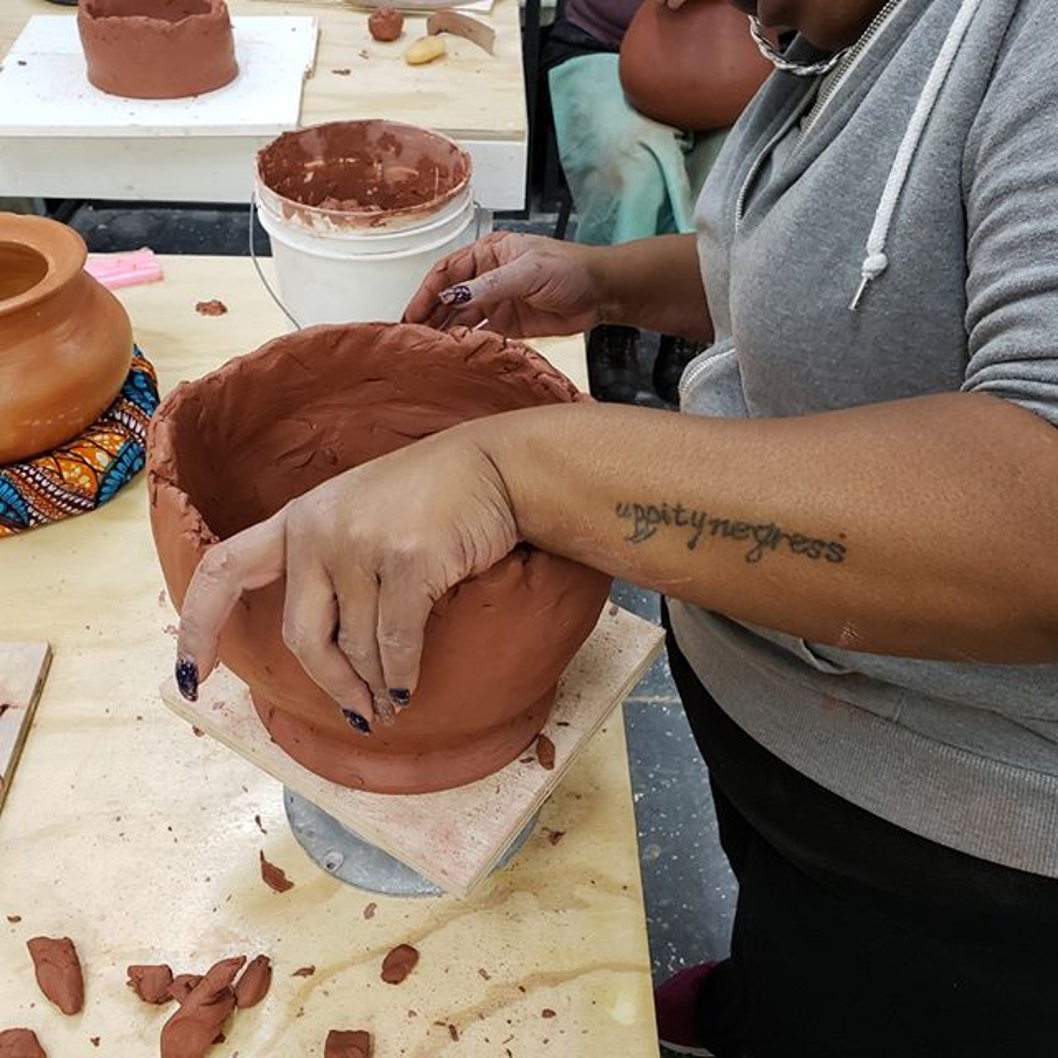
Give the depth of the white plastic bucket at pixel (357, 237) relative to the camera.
1.58 meters
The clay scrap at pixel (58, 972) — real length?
0.06 meters
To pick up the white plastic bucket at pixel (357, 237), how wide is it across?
0.21 meters
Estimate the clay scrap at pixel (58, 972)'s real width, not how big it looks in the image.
0.03 meters
